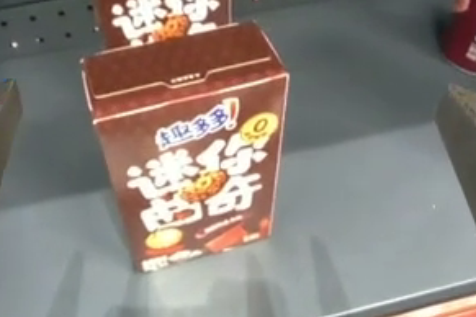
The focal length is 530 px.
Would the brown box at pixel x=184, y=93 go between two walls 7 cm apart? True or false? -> false
